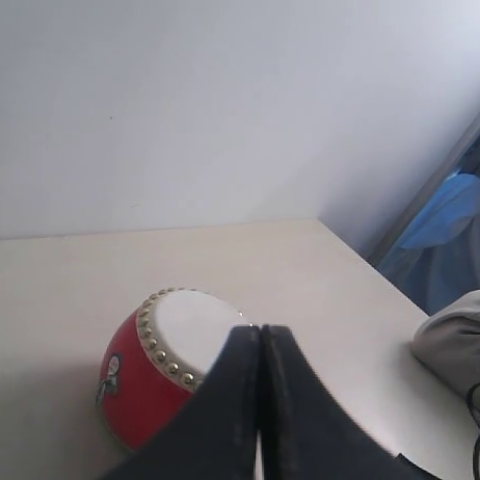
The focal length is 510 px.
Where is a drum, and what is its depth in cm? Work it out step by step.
Location: (165, 347)
Edge pixels: (107, 424), (207, 294)
Size in the image = √((207 - 107)² + (424 - 294)²) = 164 px
Real size ≈ 13.5 cm
Depth = focal length × real size / size in the image = 510 × 13.5 / 164 = 42.0 cm
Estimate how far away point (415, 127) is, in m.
1.151
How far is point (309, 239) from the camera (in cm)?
100.3
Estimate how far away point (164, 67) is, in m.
0.557
